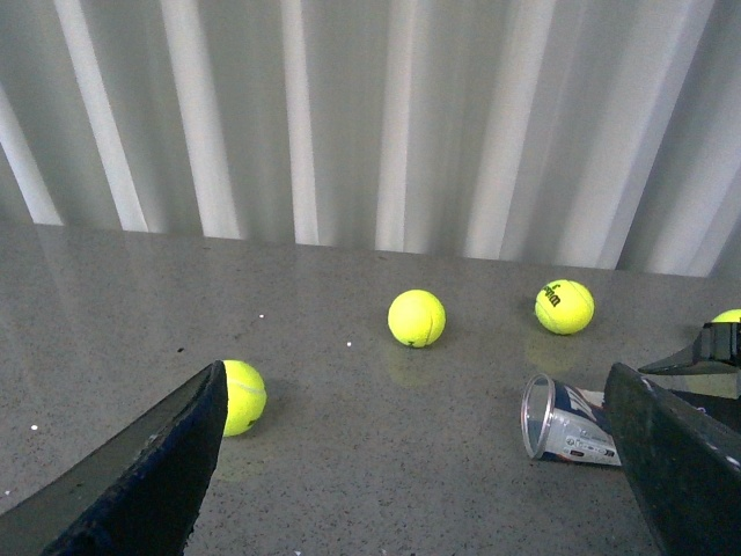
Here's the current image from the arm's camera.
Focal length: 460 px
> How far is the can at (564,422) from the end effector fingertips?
The fingertips are 33.8 cm from the can at (564,422).
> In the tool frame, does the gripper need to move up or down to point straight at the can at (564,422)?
To aim directly at the can at (564,422), the end effector must shift, in its own frame, down.
